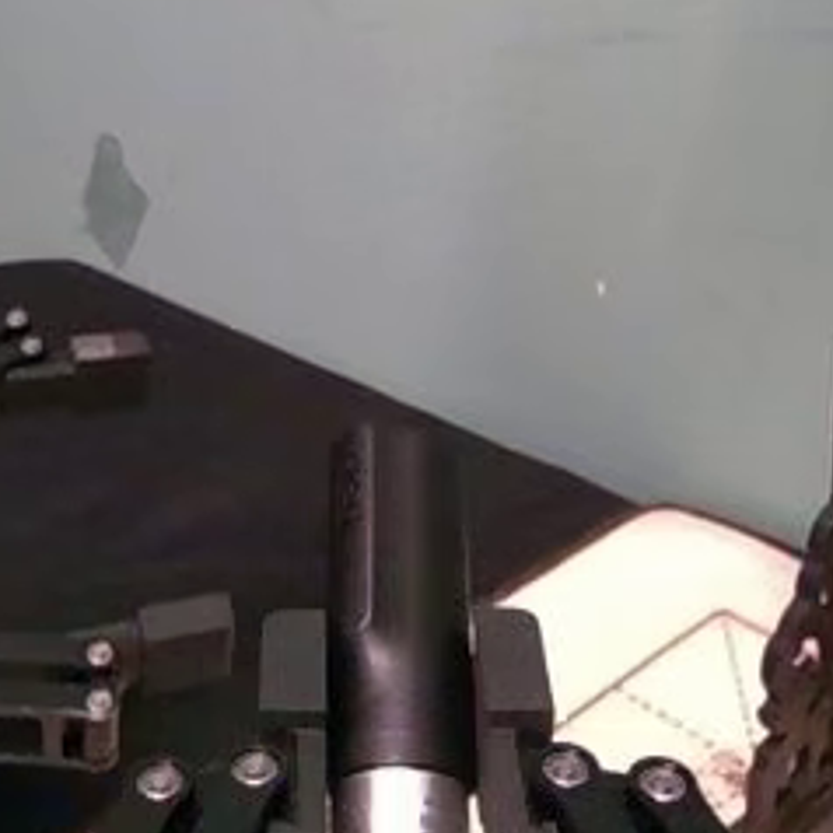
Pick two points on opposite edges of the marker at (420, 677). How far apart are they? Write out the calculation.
Actual size ≈ 1.6 cm
Opposite edges: (330, 677), (474, 677)
Apparent size = 474 − 330 = 144 px
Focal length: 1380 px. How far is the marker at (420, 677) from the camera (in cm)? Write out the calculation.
Depth = focal length × actual size / apparent size = 1380 × 1.6 / 144 = 15.3 cm
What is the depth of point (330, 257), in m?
0.593
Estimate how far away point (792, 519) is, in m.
0.442
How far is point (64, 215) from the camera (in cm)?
75.9
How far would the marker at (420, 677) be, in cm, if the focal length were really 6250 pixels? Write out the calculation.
Depth = focal length × actual size / apparent size = 6250 × 1.6 / 144 = 69.4 cm
